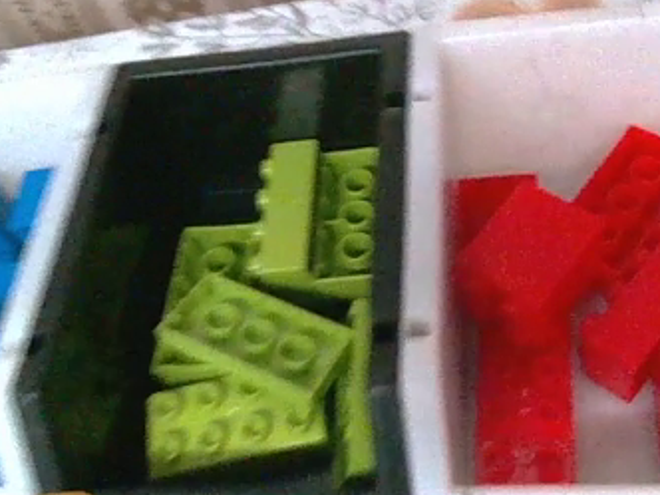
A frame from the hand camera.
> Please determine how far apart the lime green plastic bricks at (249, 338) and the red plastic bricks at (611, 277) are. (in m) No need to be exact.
Somewhere around 0.13 m.
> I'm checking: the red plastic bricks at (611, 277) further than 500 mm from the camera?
no
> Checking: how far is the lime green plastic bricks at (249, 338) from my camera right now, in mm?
About 282 mm from the camera.
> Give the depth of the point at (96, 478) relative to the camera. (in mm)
Roughly 267 mm from the viewpoint.
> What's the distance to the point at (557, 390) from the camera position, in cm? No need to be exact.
25 cm, roughly.
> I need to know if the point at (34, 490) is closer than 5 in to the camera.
no
